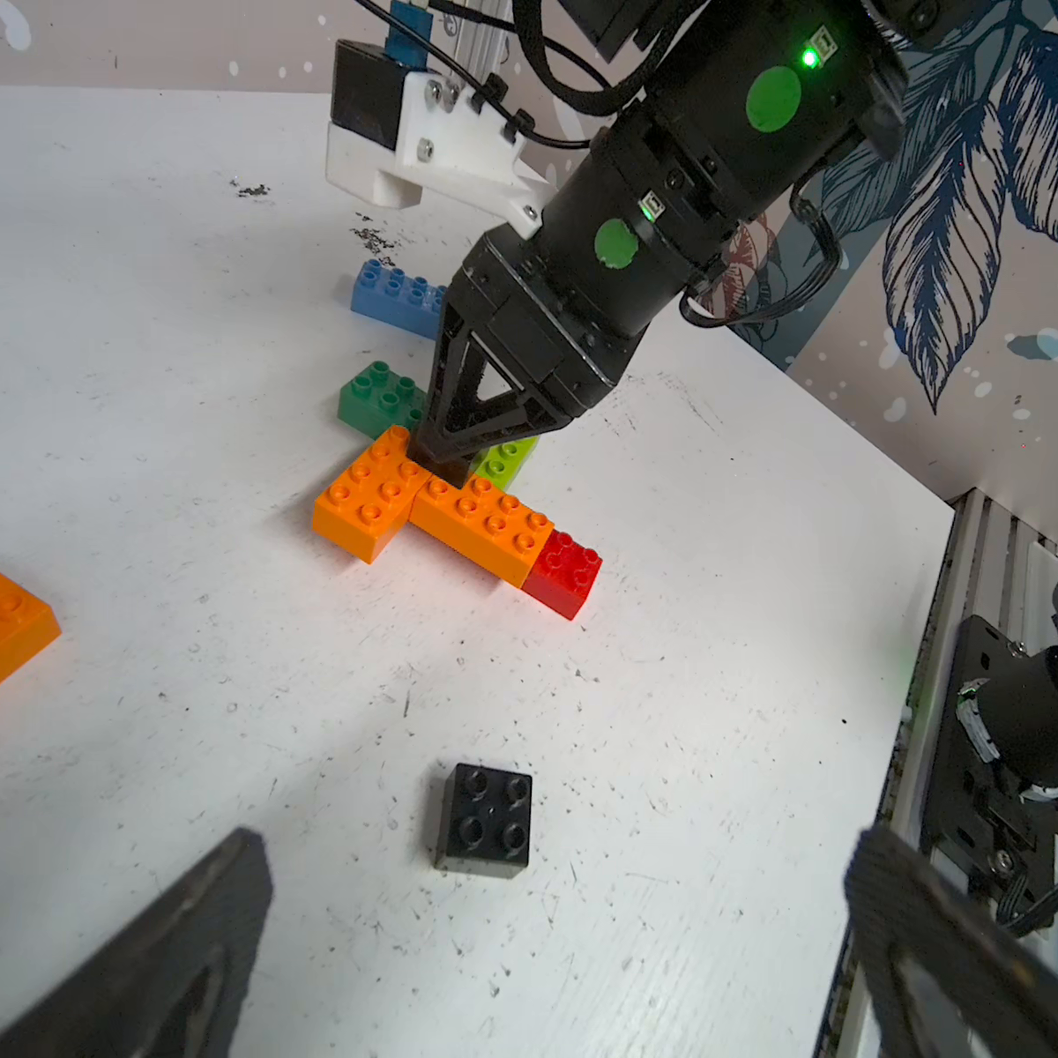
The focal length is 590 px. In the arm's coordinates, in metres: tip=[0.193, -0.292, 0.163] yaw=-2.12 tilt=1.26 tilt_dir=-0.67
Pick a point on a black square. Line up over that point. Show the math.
Black square: pixel (486, 795)
Spot straight below the gripper: (391, 996)
Offset right in the picture ≈ 0.022 m
Offset up in the picture ≈ 0.057 m
Picture right, in the arm's axes = (cos(yaw), sin(yaw)) = (cos(-2.12), sin(-2.12)) = (-0.522, -0.853)
Picture up, in the arm's axes = (-sin(yaw), cos(yaw)) = (0.853, -0.522)
Move = offset right × picture right + offset up × picture up = 0.022 × (-0.522, -0.853) + 0.057 × (0.853, -0.522) = (0.037, -0.049) m
Goal = tip + move = (0.193, -0.292) + (0.037, -0.049) = (0.230, -0.341) m
Distance to move = √(0.037² + (-0.049)²) = 0.061 m
Lined up before the move (within 0.02 m)? 0.061 ≥ 0.02, so no
